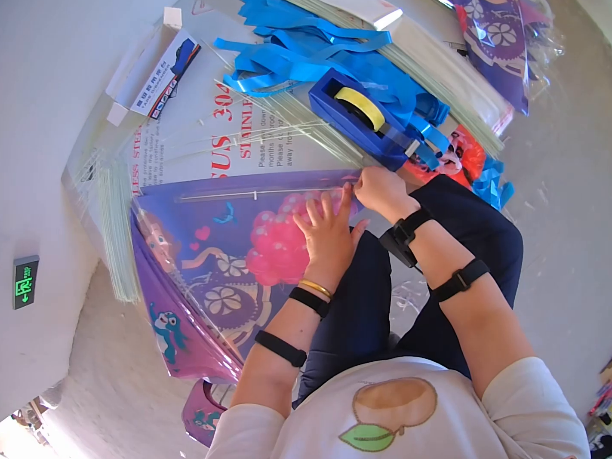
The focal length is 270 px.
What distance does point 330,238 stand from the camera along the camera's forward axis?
454mm

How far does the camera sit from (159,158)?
54.1cm

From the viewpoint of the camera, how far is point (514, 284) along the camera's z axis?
0.343 m

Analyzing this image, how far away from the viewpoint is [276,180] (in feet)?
1.638

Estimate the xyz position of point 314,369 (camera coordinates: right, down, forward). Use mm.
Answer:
(12, 273, 467)

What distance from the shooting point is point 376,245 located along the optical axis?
486 mm

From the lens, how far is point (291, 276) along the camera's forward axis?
53.3 centimetres

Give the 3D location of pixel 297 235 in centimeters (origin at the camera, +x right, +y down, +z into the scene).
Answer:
(-1.8, 1.1, 52.3)

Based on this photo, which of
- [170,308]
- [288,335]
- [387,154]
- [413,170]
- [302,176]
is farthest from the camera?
[413,170]

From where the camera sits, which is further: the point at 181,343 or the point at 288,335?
the point at 181,343

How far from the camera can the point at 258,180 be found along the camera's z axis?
20.06 inches

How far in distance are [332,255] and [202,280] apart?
30.7cm

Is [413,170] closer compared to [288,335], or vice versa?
[288,335]

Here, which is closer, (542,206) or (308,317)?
(308,317)

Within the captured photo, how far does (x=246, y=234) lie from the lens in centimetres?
53.0

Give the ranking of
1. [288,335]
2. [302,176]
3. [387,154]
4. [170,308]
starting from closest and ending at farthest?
1. [288,335]
2. [387,154]
3. [302,176]
4. [170,308]

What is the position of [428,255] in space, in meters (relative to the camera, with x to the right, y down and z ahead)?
(0.160, 0.035, 0.323)

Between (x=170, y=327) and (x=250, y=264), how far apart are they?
0.289 m

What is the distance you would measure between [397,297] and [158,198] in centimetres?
88.0

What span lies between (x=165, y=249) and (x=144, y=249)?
0.071 meters

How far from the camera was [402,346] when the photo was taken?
504 mm

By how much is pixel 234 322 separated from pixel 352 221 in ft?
1.134

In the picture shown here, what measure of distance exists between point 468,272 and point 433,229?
0.251 feet
